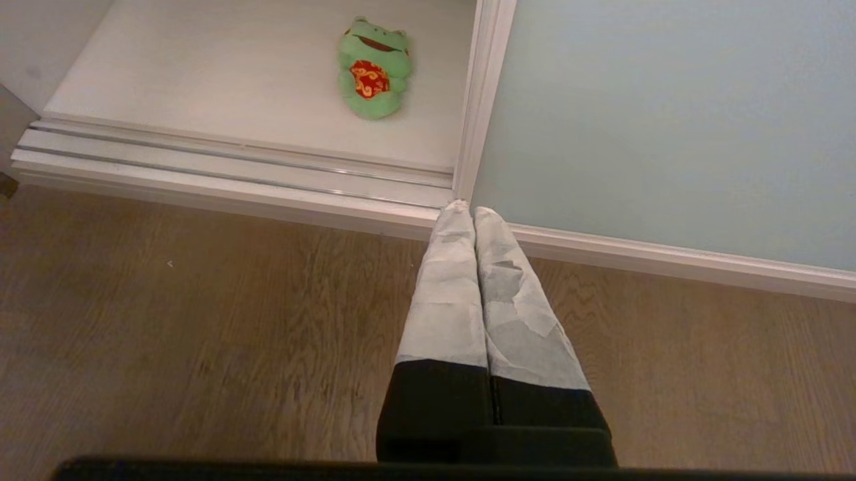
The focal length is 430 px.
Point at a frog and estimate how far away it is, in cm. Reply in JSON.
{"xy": [376, 65], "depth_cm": 71.5}
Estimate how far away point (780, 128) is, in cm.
43.2
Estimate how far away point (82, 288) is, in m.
0.694
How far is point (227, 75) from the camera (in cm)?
77.6
